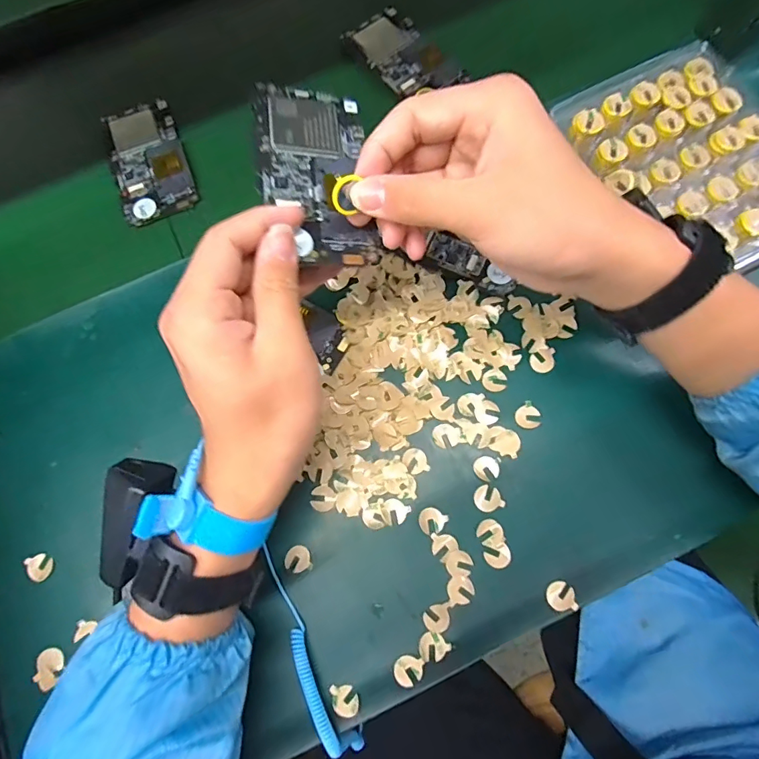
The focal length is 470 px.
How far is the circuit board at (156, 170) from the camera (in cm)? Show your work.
Edges: (129, 109), (166, 217)
True size ≈ 10.5 cm
Apparent size = √((166 - 129)² + (217 - 109)²) = 114 px
Distance = focal length · true size / apparent size = 470 · 10.5 / 114 = 43.3 cm
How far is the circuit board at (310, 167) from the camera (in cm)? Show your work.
Edges: (299, 88), (324, 262)
True size ≈ 10.2 cm
Apparent size = √((324 - 299)² + (262 - 88)²) = 176 px
Distance = focal length · true size / apparent size = 470 · 10.2 / 176 = 27.2 cm
